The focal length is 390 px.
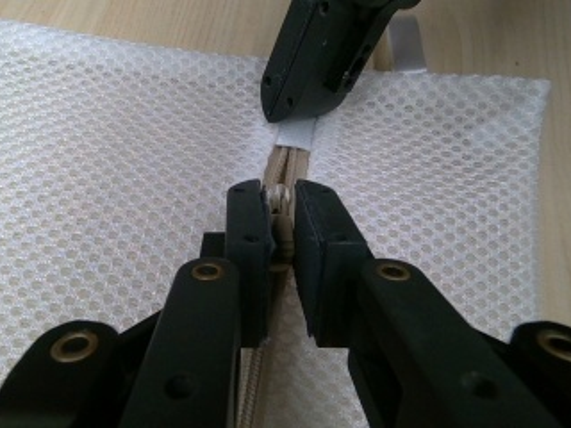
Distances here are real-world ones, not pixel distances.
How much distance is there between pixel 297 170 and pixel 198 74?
0.053 m

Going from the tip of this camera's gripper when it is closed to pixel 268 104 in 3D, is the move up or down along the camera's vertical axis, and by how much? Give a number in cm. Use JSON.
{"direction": "up", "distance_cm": 4.3}

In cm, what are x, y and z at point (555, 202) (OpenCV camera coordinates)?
(8.9, -0.4, 13.5)

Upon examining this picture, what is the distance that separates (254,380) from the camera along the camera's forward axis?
0.102m

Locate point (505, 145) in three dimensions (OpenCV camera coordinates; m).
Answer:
(0.072, -0.023, 0.133)

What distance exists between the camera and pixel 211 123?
132 millimetres

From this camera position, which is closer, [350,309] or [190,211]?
[350,309]

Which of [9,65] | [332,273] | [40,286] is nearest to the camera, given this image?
[332,273]

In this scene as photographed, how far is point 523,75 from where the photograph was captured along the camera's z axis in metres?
0.154

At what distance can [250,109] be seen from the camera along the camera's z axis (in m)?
0.137

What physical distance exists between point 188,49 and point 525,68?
0.129 metres

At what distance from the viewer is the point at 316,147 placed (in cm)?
13.3

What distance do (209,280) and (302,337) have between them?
0.050 m

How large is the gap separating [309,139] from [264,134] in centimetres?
1.5

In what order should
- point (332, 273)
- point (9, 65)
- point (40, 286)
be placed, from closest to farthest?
point (332, 273) → point (40, 286) → point (9, 65)

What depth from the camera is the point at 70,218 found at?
113 mm

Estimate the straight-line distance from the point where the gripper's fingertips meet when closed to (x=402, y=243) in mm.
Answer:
37

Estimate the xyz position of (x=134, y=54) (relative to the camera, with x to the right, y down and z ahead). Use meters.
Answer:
(-0.056, -0.059, 0.138)

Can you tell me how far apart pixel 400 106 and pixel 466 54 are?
4.1 centimetres

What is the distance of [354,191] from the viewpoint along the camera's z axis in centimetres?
12.7

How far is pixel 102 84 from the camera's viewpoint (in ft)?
0.437

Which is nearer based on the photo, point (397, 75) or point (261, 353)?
point (261, 353)

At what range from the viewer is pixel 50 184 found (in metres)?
0.116

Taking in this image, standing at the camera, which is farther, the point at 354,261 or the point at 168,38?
the point at 168,38

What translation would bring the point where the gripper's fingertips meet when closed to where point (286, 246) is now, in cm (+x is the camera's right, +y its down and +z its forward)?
(0.1, 0.1, -1.9)

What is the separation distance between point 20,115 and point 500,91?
0.518 feet

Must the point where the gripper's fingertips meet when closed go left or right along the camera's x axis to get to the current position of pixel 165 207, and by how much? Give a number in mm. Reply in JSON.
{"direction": "left", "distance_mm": 37}
